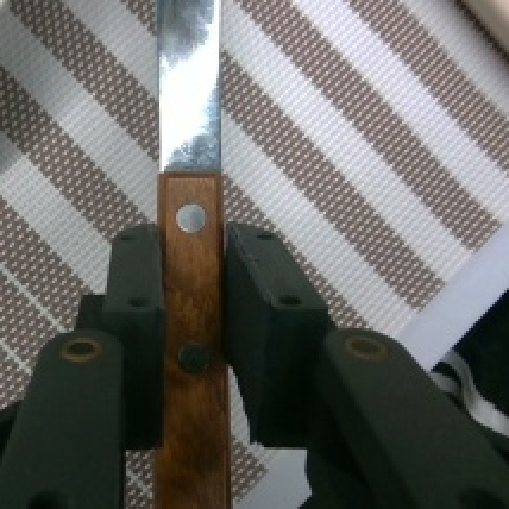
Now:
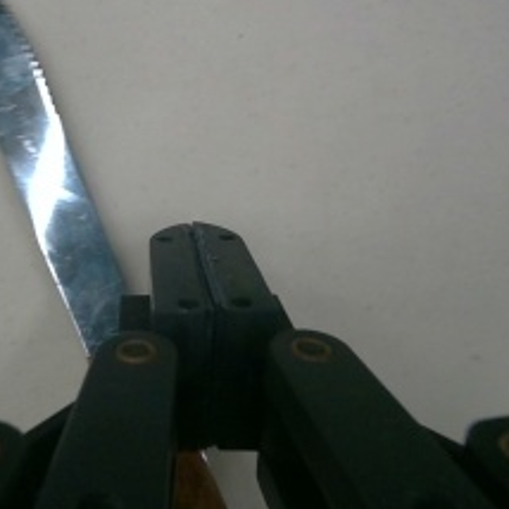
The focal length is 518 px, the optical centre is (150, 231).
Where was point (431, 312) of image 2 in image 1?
out of view
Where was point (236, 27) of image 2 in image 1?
out of view
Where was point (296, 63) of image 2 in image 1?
out of view
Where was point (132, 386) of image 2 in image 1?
on the gripper
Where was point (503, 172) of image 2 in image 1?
out of view
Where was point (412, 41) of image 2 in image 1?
out of view
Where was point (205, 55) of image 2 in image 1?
out of view
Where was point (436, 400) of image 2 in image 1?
out of view
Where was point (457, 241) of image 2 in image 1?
out of view
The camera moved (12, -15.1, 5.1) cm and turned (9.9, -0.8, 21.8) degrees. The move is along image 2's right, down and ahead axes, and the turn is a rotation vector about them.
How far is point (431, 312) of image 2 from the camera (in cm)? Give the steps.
In image 1: out of view, so can't triangulate
Depth ~ 12.0 cm
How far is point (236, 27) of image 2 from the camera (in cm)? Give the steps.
In image 1: out of view, so can't triangulate
Depth ~ 13.4 cm
